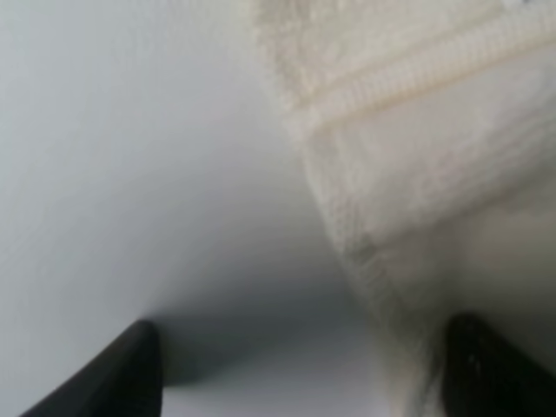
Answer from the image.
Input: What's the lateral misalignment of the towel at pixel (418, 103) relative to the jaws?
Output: 2.2 cm to the right.
